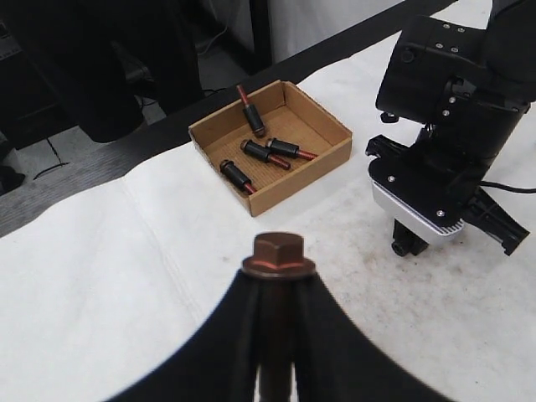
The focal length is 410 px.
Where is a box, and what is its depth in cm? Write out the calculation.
Location: (306, 180)
Opposite edges: (223, 179), (317, 103)
Size in pixels = √((317 - 223)² + (179 - 103)²) = 121 px
Physical size ≈ 16.0 cm
Distance = focal length · physical size / size in pixels = 410 · 16.0 / 121 = 54.2 cm
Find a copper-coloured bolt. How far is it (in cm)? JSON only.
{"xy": [279, 255], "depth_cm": 10.9}
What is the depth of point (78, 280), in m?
0.462
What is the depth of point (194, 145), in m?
0.566
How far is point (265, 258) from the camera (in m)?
0.112
